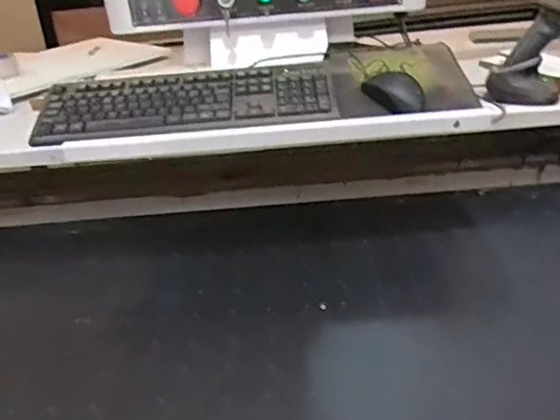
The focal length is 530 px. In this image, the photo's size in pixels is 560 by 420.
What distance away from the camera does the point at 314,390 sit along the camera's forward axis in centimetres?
57.1

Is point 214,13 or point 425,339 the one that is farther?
point 214,13

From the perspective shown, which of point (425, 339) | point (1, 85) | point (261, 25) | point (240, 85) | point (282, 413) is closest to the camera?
point (282, 413)

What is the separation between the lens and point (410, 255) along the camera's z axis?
0.769 meters

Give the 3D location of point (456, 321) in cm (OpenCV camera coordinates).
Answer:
(21.8, 13.8, 65.5)

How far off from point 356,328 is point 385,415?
123 millimetres

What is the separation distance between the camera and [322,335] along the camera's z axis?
0.641 metres

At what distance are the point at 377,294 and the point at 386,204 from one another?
0.762 feet

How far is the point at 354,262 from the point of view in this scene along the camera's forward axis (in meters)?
0.772

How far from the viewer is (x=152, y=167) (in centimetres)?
125.9

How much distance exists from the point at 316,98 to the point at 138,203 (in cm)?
57.1

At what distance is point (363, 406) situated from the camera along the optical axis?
55.7 cm

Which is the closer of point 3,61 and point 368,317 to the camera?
point 368,317

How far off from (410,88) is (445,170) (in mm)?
516

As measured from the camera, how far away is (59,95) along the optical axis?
81.4 cm

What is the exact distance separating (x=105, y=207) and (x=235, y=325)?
2.051 feet

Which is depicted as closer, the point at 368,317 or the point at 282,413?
the point at 282,413

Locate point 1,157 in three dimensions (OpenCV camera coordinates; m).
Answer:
(-0.462, -0.087, 0.877)

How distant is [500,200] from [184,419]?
61.0 centimetres

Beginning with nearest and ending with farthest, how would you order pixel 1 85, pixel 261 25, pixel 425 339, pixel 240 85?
pixel 425 339 → pixel 240 85 → pixel 261 25 → pixel 1 85

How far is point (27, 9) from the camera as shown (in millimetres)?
2110

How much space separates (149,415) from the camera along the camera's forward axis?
56.5 centimetres

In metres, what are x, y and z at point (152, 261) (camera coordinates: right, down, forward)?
(-0.201, 0.081, 0.828)
